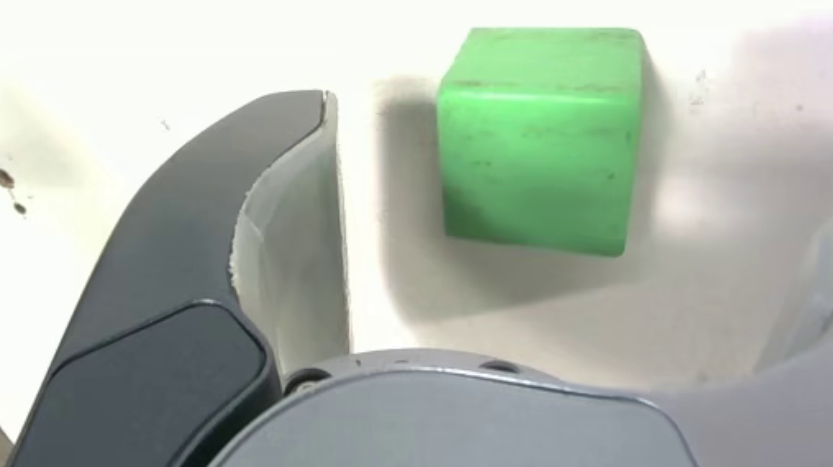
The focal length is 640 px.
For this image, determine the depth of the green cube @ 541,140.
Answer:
approximately 128 millimeters
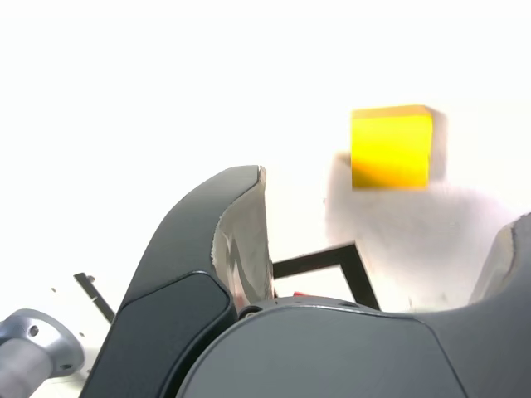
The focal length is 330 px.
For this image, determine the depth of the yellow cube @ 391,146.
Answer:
approximately 183 millimeters
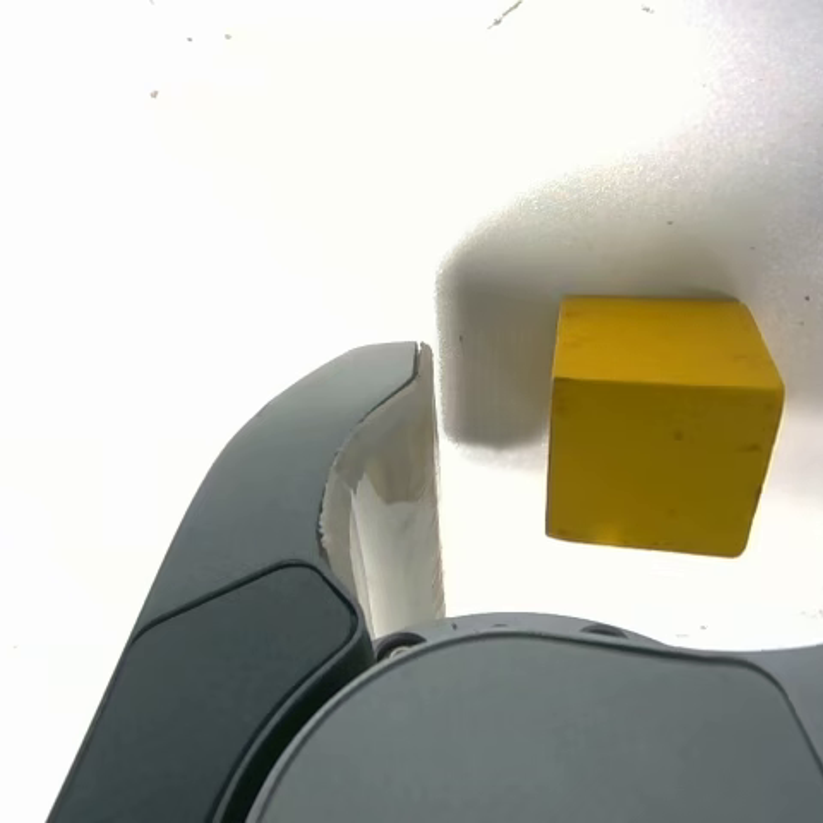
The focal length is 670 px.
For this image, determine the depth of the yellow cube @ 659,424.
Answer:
approximately 109 millimeters
